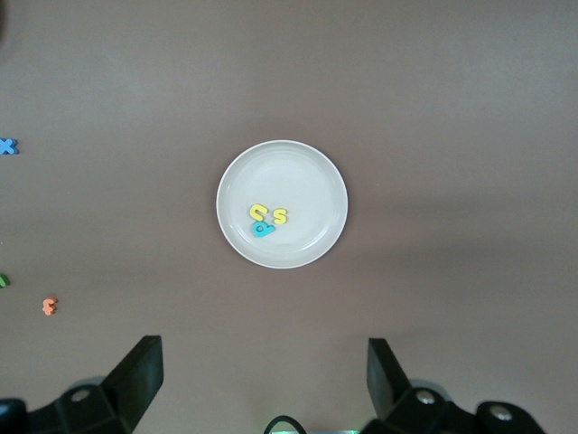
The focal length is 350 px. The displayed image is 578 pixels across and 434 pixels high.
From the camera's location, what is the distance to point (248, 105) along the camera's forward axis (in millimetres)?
516

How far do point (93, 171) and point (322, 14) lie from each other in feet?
1.36

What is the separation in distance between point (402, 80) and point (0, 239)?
683 millimetres

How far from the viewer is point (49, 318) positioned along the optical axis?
60.4 centimetres

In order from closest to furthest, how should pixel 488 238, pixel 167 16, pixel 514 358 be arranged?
pixel 167 16, pixel 488 238, pixel 514 358

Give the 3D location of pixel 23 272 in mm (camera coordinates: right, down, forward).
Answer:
(-452, 91, 583)

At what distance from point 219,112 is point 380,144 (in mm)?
245

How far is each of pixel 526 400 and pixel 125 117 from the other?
839 mm

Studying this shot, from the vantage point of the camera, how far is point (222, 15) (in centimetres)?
48.7

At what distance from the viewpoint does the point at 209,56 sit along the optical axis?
1.638ft

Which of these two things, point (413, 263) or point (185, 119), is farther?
point (413, 263)

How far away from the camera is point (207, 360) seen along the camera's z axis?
621 millimetres

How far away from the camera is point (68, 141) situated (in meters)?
0.53

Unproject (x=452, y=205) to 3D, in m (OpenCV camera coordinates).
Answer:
(0.255, -0.020, 0.549)

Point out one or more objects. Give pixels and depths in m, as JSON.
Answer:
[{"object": "beige plate", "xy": [307, 181], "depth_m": 0.535}]

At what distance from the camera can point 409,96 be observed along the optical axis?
1.677 ft

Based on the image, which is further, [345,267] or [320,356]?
[320,356]

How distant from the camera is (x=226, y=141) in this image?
1.733 ft
